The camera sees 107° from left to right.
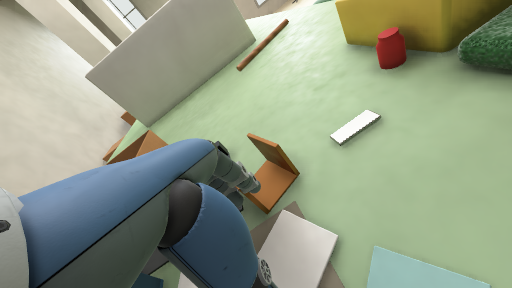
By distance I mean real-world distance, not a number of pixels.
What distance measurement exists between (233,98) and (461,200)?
2.555ft

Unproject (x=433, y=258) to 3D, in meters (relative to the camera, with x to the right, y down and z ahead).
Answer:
(0.185, 0.119, 0.199)

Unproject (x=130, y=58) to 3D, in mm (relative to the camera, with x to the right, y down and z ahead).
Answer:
(-834, -568, 1268)

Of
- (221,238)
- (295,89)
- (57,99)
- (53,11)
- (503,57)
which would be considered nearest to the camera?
(221,238)

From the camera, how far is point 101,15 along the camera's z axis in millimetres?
4705

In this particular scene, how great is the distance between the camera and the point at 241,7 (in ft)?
22.13

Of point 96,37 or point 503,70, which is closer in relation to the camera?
point 503,70

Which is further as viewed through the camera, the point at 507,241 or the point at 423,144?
the point at 423,144

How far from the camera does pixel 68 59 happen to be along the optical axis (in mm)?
4570

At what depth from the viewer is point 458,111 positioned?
0.28 metres

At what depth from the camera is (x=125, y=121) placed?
4951 millimetres

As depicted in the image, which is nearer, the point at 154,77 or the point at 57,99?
the point at 154,77

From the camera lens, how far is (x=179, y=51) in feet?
4.33

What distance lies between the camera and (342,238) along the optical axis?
257mm

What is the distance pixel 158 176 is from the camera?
0.10 metres

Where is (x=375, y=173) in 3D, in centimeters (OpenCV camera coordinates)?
(18.1, 4.5, 29.0)

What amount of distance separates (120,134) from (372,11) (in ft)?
17.43

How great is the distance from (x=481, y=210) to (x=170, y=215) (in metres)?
0.30

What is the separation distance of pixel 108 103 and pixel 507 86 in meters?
6.18

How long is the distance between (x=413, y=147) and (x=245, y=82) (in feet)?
2.49

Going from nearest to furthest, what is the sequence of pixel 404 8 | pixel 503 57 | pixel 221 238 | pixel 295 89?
pixel 221 238, pixel 503 57, pixel 404 8, pixel 295 89

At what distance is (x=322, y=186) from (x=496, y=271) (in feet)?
0.62

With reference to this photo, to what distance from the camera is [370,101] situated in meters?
0.39
